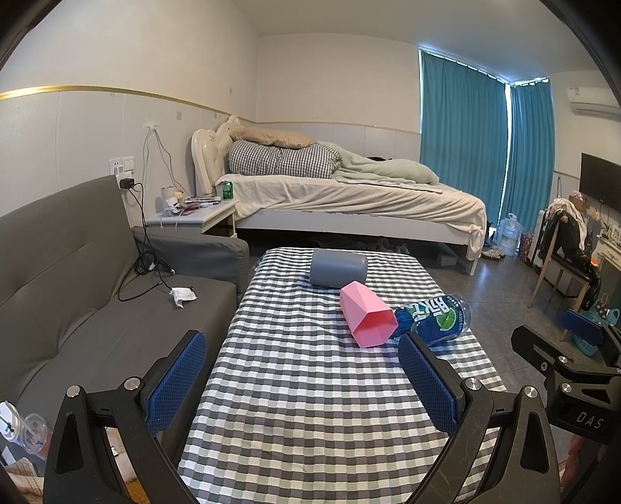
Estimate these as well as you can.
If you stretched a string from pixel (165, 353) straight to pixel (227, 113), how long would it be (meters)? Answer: 2.2
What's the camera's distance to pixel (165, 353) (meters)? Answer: 0.5
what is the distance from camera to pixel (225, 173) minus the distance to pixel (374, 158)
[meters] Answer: -0.9
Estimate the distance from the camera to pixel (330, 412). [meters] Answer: 0.2
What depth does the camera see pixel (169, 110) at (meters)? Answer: 1.1
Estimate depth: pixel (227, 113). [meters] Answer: 1.9
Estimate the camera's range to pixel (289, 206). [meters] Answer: 1.6
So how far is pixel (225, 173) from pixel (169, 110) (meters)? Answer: 0.7
